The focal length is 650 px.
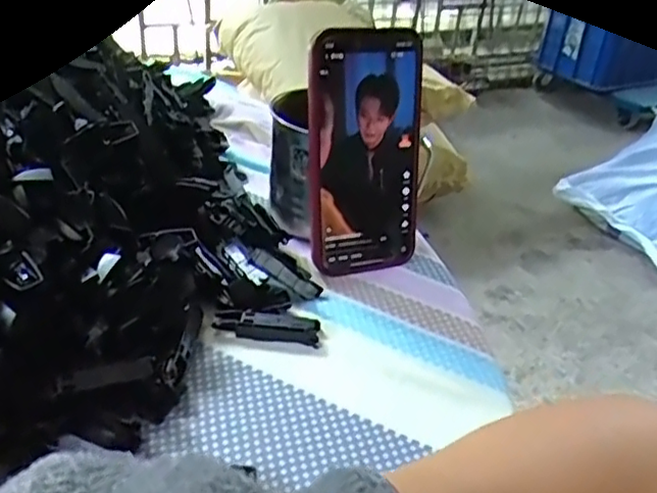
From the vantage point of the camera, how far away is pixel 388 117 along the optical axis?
0.430 metres

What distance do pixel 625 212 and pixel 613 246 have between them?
133mm

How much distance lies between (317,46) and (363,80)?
1.44 inches

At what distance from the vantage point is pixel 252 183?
55.5 centimetres

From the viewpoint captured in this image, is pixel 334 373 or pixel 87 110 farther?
pixel 87 110

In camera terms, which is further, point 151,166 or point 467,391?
point 151,166

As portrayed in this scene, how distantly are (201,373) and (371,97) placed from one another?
0.202 metres

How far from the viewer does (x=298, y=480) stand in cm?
31.1

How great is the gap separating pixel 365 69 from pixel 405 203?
0.096 m

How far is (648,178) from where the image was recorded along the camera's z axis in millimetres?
2041

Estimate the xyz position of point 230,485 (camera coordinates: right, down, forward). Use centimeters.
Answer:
(-2.4, 5.9, 16.0)

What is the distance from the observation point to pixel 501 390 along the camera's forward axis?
14.76 inches

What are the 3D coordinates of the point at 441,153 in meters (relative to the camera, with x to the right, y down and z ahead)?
(0.315, -0.259, 1.816)

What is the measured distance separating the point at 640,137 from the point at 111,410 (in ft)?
8.643

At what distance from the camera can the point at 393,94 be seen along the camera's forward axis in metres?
0.428

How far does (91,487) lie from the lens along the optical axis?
15.6cm

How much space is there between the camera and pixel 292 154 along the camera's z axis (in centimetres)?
45.9

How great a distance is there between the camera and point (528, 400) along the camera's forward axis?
4.830 feet

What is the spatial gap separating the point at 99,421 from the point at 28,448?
3.2 centimetres

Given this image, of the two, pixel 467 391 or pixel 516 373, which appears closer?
pixel 467 391

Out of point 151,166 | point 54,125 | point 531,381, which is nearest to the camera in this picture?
point 54,125

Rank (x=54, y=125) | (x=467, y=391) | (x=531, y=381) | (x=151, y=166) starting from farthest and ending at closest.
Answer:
1. (x=531, y=381)
2. (x=151, y=166)
3. (x=54, y=125)
4. (x=467, y=391)

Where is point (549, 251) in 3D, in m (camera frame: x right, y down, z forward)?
(0.692, 0.016, 2.038)
